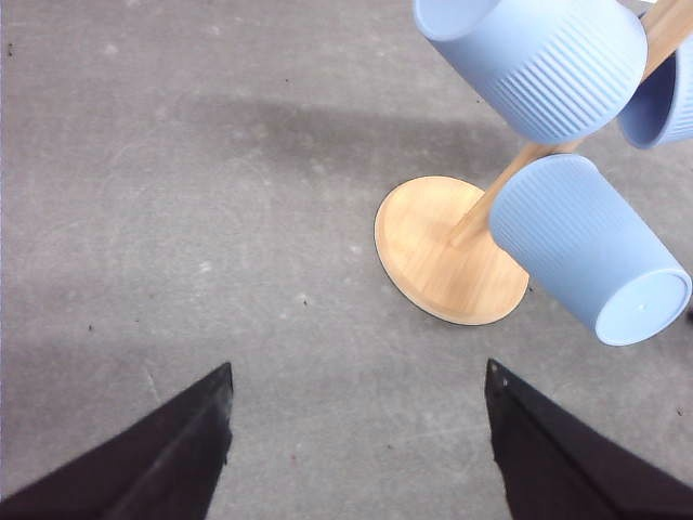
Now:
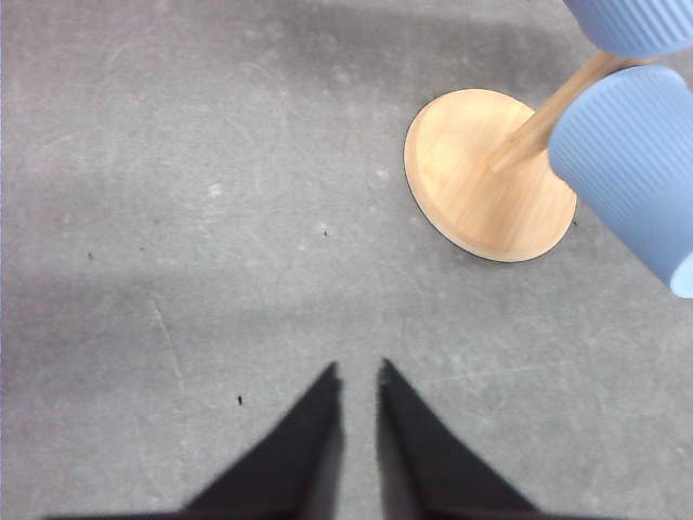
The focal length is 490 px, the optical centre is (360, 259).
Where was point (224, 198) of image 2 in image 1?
[214, 274]
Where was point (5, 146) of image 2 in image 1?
[18, 233]
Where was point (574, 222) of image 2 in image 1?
[530, 289]
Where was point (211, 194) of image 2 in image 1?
[202, 270]
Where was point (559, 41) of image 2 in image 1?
[506, 135]
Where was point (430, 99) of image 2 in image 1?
[395, 185]
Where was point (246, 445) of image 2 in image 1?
[231, 504]
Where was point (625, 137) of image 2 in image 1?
[548, 210]
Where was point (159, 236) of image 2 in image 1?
[154, 309]
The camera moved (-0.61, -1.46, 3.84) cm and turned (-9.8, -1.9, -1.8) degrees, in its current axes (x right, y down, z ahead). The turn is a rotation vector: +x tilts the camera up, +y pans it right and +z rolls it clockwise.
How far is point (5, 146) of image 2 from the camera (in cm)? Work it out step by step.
Same point in image 1: (18, 233)
Lens distortion: small
With the camera's turn undone = (18, 233) rotated by (9.8, 1.9, 1.8) degrees = (36, 138)
Parallax in x = 36 − 5 = 31 px
Pixels from centre = 36 − 360 = -324 px
Depth = (focal length × move right − pixels from centre × move ahead) ÷ parallax = (490 × (-0.61) − (-324) × 3.84) ÷ 31 = (-298.9 − (-1244.16)) ÷ 31 = 945.26 ÷ 31 = 30.5 cm
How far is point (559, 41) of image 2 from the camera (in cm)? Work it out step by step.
Same point in image 1: (506, 135)
Lens distortion: small
With the camera's turn undone = (506, 135) rotated by (9.8, 1.9, 1.8) degrees = (539, 44)
Parallax in x = 539 − 559 = -20 px
Pixels from centre = 539 − 360 = 179 px
Depth = (focal length × move right − pixels from centre × move ahead) ÷ parallax = (490 × (-0.61) − 179 × 3.84) ÷ (-20) = (-298.9 − 687.36) ÷ (-20) = -986.26 ÷ (-20) = 49.3 cm
